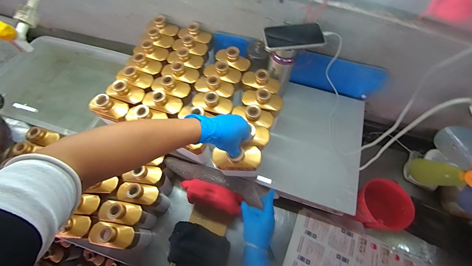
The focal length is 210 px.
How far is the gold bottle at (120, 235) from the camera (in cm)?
58.1
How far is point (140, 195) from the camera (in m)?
0.60
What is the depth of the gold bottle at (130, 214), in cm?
60.7
